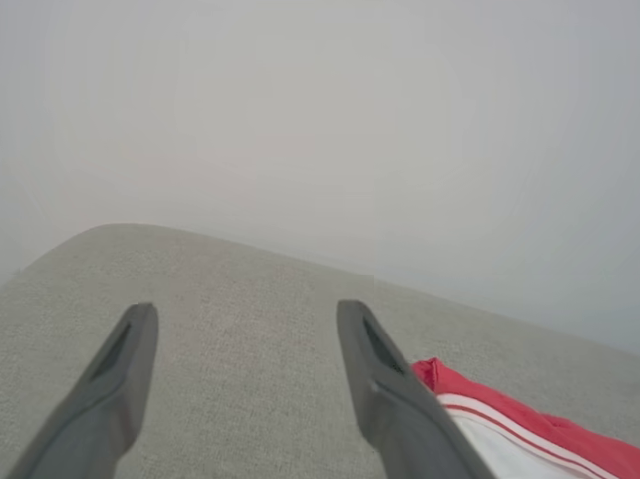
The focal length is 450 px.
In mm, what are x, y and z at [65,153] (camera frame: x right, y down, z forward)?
(-397, -134, 661)

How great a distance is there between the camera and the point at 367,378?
81 mm

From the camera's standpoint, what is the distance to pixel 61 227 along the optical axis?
0.724 meters

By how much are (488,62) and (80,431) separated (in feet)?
1.975

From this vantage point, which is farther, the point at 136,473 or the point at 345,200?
the point at 345,200

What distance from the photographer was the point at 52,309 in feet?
1.108

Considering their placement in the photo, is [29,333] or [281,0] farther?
[281,0]

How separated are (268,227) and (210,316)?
0.336m

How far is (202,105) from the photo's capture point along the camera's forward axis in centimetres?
61.1

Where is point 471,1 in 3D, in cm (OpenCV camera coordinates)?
(16.8, -26.7, 53.3)

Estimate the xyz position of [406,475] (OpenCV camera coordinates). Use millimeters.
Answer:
(13, 36, 70)

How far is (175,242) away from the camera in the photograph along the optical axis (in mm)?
458

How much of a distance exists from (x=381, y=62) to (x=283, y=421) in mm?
452

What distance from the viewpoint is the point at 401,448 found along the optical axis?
0.072m

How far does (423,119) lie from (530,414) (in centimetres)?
38.1

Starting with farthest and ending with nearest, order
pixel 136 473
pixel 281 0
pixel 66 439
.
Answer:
pixel 281 0
pixel 136 473
pixel 66 439

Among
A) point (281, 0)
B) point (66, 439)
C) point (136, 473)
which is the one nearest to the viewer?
point (66, 439)

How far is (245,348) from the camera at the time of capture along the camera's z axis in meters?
0.336

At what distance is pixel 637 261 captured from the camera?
0.674 meters

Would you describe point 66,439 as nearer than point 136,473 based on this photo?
Yes

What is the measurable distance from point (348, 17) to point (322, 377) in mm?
429

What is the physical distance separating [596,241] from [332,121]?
0.391 metres

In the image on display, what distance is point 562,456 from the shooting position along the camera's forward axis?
307 mm
